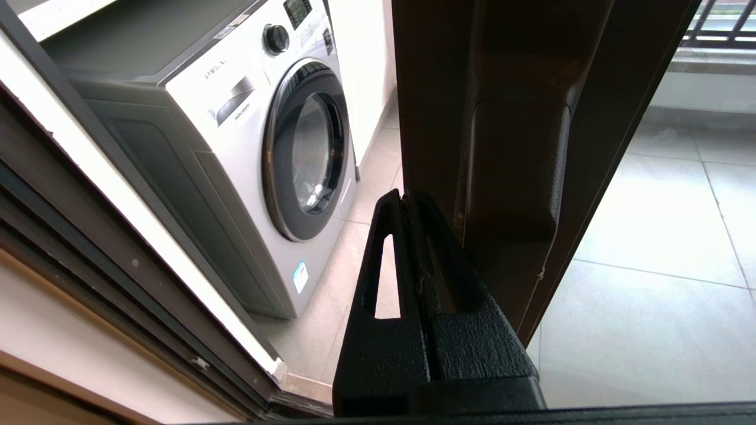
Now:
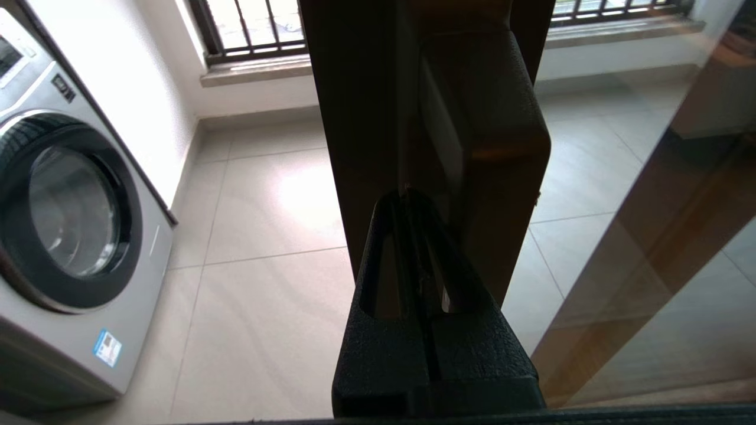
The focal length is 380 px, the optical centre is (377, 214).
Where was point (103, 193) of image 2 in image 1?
[327, 139]
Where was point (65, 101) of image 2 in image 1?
[326, 53]
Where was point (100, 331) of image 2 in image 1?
[300, 260]
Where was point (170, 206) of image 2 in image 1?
[358, 163]
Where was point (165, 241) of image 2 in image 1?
[351, 194]
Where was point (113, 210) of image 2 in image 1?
[329, 156]
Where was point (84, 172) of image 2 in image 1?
[318, 116]
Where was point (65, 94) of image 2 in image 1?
[328, 47]
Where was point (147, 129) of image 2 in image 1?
[361, 88]
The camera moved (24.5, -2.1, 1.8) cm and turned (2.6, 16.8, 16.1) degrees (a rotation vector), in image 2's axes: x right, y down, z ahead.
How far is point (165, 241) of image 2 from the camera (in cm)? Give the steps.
In image 1: (351, 194)
Lens distortion: small
Corrected for the turn = (351, 194) rotated by (-2.6, -16.8, -16.1) degrees = (232, 235)
Shift in x = 232 - 165 = 67 px
Pixels from centre = 232 - 377 = -145 px
Depth = (focal length * move right - pixels from centre * move ahead) / shift = (380 * 24.5 - (-145) * 1.8) / 67 = (9310 - (-261)) / 67 = 9571 / 67 = 142.9 cm
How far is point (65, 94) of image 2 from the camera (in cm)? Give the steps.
In image 1: (328, 47)
Lens distortion: small
Corrected for the turn = (328, 47) rotated by (-2.6, -16.8, -16.1) degrees = (162, 89)
Shift in x = 162 - 65 = 97 px
Pixels from centre = 162 - 377 = -215 px
Depth = (focal length * move right - pixels from centre * move ahead) / shift = (380 * 24.5 - (-215) * 1.8) / 97 = (9310 - (-387)) / 97 = 9697 / 97 = 100.0 cm
